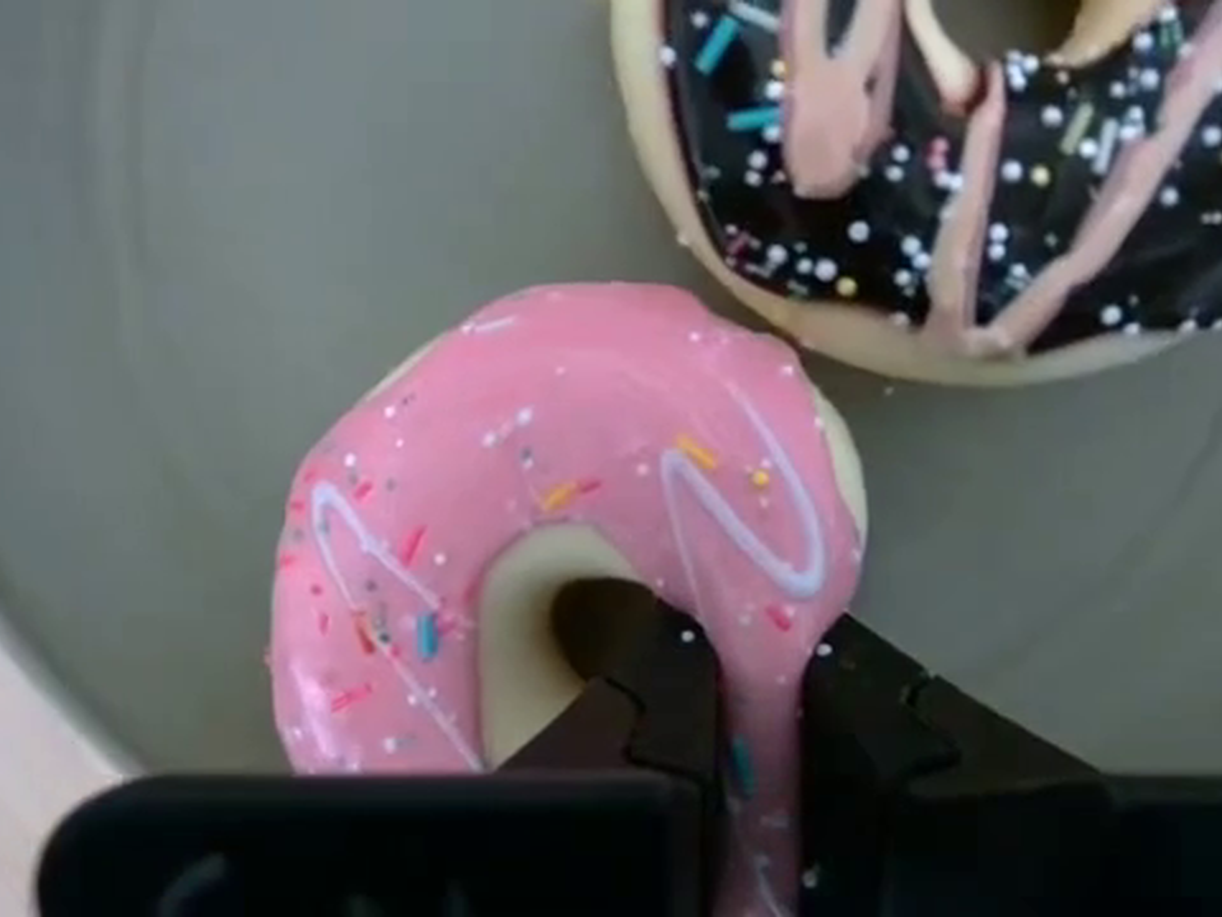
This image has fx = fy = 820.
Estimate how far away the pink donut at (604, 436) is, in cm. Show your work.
Physical size: about 6.1 cm
Edge pixels: (290, 521), (824, 626)
Size in the image = sqrt((824 - 290)^2 + (626 - 521)^2) = 544 px
Distance from the camera = focal length * physical size / size in the image = 820 * 6.1 / 544 = 9.2 cm
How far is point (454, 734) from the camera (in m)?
0.093
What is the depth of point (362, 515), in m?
0.092
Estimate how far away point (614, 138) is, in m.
0.105
